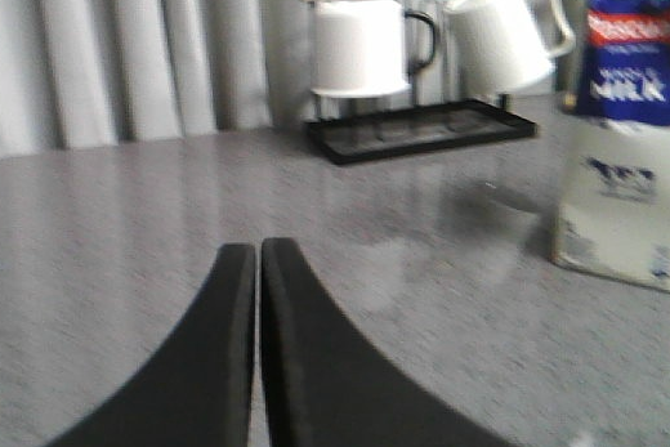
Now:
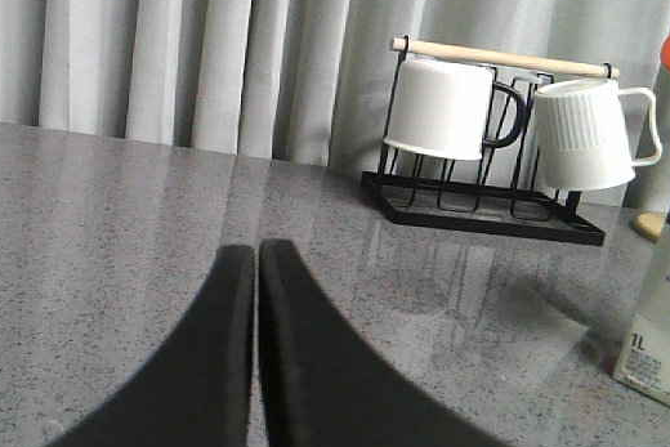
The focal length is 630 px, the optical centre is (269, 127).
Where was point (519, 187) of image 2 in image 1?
[452, 98]
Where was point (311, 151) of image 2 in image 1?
[251, 114]
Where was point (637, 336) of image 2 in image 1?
[568, 223]
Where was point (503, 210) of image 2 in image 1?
[441, 125]
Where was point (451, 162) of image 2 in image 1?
[381, 96]
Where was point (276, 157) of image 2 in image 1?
[219, 129]
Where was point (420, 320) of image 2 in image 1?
[379, 256]
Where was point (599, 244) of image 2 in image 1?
[534, 135]
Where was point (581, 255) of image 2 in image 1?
[520, 151]
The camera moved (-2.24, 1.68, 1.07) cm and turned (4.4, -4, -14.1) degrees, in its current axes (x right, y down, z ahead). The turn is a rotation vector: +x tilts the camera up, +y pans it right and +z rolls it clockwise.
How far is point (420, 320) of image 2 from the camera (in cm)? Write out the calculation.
Match in image 1: (379, 256)
Lens distortion: small
With the camera's turn undone = (379, 256) rotated by (-4.4, 4, 14.1) degrees = (385, 338)
Parallax in x = 385 - 420 = -35 px
Pixels from centre = 385 - 269 = 116 px
Depth = (focal length * move right - pixels from centre * move ahead) / parallax = (630 * (-2.24) - 116 * 1.07) / (-35) = (-1411.2 - 124.12) / (-35) = -1535.32 / (-35) = 43.9 cm
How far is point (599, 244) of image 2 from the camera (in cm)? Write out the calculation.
Match in image 1: (534, 135)
Lens distortion: small
With the camera's turn undone = (534, 135) rotated by (-4.4, 4, 14.1) degrees = (573, 257)
Parallax in x = 573 - 599 = -26 px
Pixels from centre = 573 - 269 = 304 px
Depth = (focal length * move right - pixels from centre * move ahead) / parallax = (630 * (-2.24) - 304 * 1.07) / (-26) = (-1411.2 - 325.28) / (-26) = -1736.48 / (-26) = 66.8 cm
